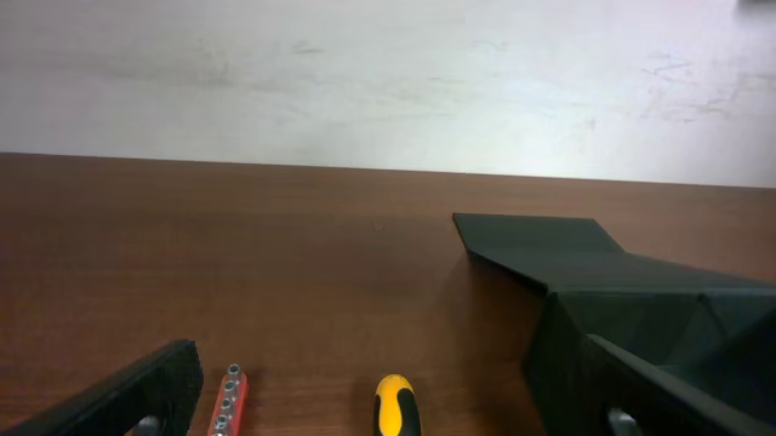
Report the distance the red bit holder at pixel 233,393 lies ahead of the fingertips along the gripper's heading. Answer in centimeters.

approx. 11cm

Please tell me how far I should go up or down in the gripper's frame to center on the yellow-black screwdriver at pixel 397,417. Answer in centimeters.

down by 14cm

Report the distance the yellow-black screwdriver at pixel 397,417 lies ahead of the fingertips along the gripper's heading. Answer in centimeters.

approx. 9cm

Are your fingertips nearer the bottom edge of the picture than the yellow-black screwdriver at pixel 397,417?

no

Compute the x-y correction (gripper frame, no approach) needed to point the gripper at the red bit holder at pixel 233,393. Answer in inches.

left by 4in and down by 5in

